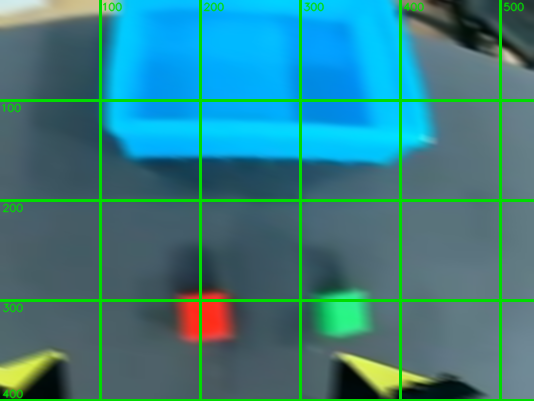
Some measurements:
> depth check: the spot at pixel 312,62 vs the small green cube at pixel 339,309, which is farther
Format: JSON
{"result": "spot at pixel 312,62"}
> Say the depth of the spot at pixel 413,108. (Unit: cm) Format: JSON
{"result_cm": 26}
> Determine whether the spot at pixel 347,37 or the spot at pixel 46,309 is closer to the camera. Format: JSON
{"result": "spot at pixel 46,309"}
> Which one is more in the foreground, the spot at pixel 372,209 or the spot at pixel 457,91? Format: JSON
{"result": "spot at pixel 372,209"}
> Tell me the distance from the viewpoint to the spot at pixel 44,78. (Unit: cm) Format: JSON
{"result_cm": 28}
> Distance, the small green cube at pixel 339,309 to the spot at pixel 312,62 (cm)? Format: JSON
{"result_cm": 22}
